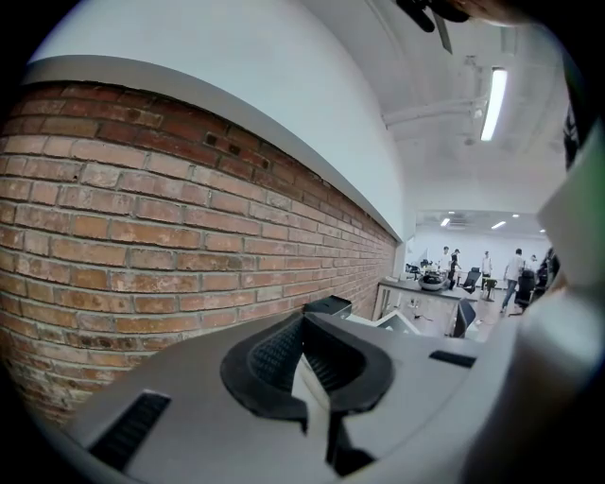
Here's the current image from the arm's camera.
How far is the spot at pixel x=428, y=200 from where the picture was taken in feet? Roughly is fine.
It's about 8 ft away.
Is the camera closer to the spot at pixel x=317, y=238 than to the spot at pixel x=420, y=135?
yes
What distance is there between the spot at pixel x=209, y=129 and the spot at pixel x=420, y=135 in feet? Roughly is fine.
Estimated: 11 ft.
